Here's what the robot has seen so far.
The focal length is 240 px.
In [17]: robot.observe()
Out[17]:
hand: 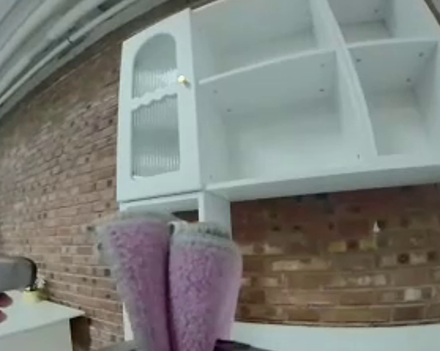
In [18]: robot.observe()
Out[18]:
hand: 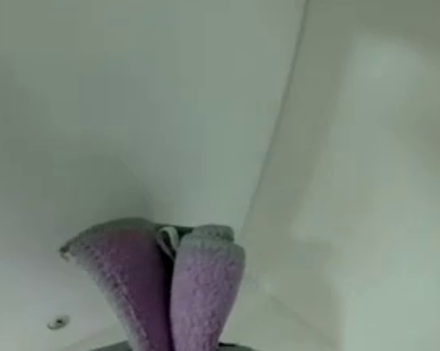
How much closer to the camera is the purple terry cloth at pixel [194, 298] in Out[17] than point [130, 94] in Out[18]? 2.1 cm.
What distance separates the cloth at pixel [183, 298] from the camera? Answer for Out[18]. 7.6 cm.
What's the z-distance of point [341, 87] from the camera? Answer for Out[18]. 17.4 cm.
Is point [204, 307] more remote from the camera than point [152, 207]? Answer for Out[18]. No.
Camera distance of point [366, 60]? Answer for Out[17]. 61.2 cm.
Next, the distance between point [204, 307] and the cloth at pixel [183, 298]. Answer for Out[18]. 0.8 cm.
